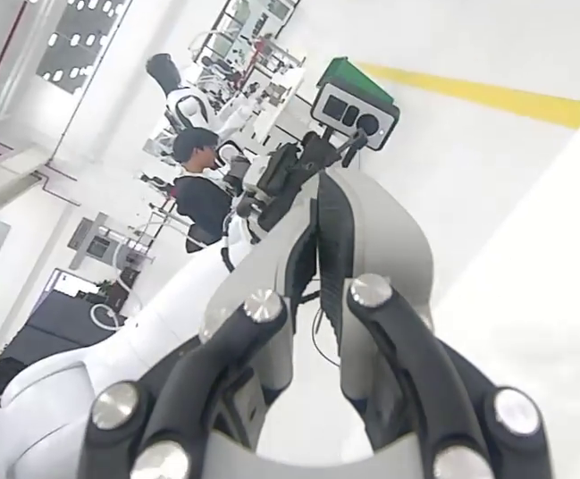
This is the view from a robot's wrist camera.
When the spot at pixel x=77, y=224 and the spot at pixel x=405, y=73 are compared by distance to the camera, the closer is the spot at pixel x=405, y=73.
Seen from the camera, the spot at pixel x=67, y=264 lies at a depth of 730cm.
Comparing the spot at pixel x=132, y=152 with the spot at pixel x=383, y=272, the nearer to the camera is the spot at pixel x=383, y=272.
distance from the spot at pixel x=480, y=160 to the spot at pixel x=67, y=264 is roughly 740cm
